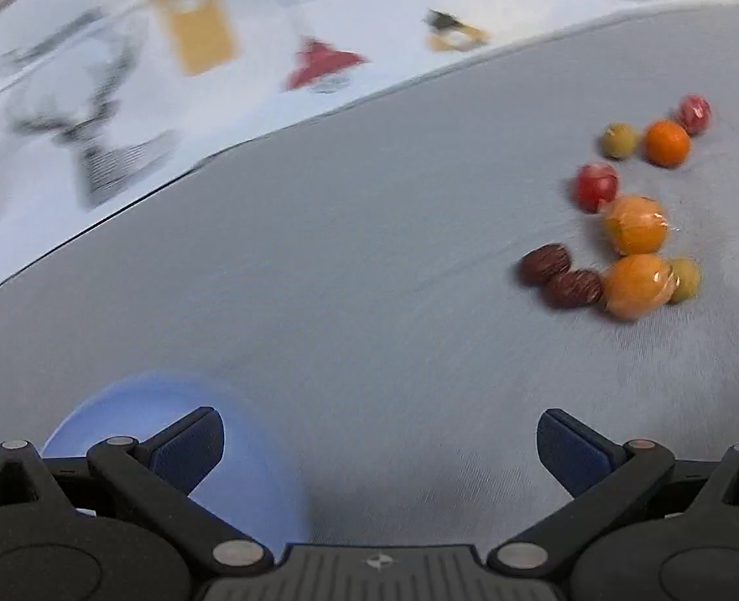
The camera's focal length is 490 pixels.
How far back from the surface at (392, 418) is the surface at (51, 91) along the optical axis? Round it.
16 cm
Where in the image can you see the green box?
can't see any green box
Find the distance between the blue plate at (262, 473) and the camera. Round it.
24 cm
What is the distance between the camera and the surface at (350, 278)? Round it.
30 cm
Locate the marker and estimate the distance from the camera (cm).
can't see any marker
